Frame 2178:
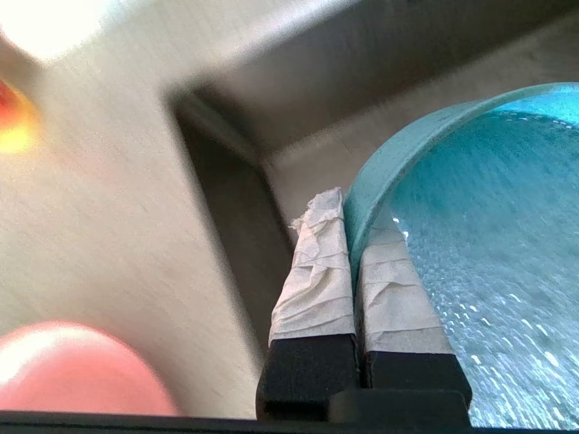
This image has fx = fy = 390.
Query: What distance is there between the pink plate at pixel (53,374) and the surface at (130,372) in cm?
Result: 7.0
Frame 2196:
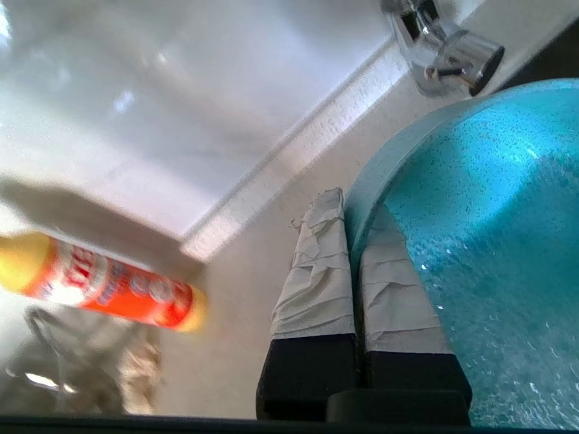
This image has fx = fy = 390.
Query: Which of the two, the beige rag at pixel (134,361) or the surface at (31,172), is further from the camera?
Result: beige rag at pixel (134,361)
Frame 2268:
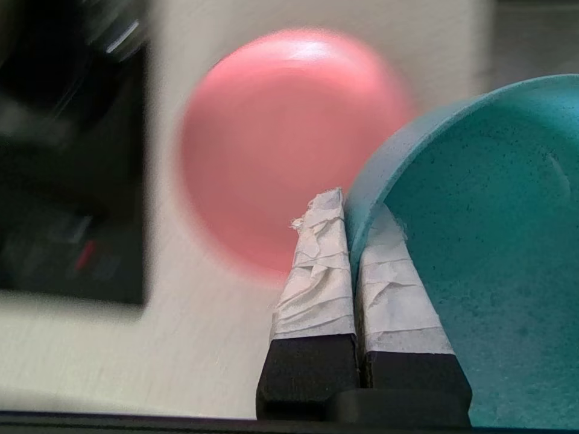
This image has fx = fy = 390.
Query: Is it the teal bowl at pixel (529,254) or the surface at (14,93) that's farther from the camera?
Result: surface at (14,93)
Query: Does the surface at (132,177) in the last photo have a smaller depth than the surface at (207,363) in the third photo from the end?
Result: No
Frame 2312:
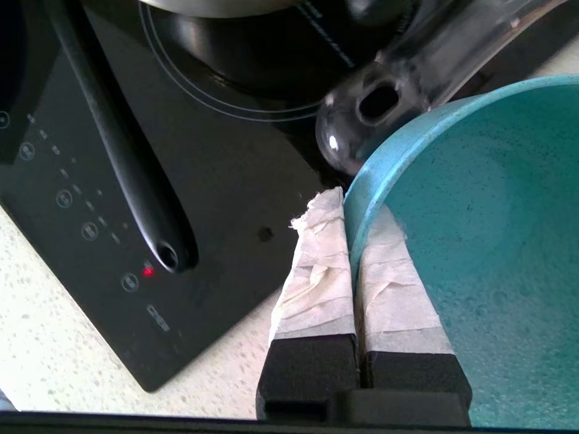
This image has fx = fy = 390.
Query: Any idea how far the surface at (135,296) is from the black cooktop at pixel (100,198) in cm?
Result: 7.6
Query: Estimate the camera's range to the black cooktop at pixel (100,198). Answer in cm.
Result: 29.1
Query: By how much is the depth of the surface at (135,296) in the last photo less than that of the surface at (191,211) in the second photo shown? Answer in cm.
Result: 18.7
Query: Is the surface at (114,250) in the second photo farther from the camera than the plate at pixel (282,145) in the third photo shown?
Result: Yes
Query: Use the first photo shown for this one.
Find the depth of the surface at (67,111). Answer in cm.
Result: 33.6
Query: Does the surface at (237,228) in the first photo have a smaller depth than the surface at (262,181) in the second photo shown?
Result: Yes
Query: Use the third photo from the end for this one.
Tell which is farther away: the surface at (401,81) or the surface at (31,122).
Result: surface at (401,81)
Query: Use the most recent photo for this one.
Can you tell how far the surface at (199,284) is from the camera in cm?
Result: 27.8
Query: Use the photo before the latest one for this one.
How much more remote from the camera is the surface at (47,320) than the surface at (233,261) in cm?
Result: 7.0
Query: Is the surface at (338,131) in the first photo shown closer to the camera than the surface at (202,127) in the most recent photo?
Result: No
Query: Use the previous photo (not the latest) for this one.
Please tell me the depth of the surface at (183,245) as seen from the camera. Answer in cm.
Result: 37.9
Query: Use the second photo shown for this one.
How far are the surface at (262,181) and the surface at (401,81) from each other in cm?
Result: 19.1
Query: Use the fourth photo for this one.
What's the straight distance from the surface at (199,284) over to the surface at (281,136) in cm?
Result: 11.8
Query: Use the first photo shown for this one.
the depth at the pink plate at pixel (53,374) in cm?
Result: 29.9
